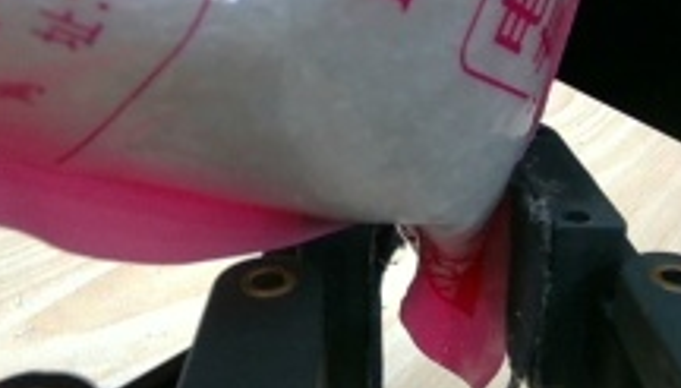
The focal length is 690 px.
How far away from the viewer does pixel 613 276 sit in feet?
0.247

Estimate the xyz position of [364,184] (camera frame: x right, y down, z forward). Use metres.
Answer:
(0.002, -0.001, 0.069)

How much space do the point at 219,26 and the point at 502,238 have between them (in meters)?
0.050

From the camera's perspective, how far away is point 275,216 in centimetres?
6.9

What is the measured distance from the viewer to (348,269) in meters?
0.077

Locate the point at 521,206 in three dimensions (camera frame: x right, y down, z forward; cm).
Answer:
(2.2, 0.1, 8.1)

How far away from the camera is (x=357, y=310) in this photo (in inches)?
3.13

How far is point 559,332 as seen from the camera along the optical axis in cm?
7.8

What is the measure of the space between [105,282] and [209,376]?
4.98 inches

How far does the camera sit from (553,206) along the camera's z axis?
3.00 inches

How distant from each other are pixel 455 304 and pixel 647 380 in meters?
0.031

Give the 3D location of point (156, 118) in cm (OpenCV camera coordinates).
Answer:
(-1.4, -0.6, 5.5)

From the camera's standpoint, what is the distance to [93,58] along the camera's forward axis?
1.94 inches

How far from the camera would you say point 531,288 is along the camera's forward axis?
0.259ft

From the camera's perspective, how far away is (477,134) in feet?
0.235

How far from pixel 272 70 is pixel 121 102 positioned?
0.47 inches
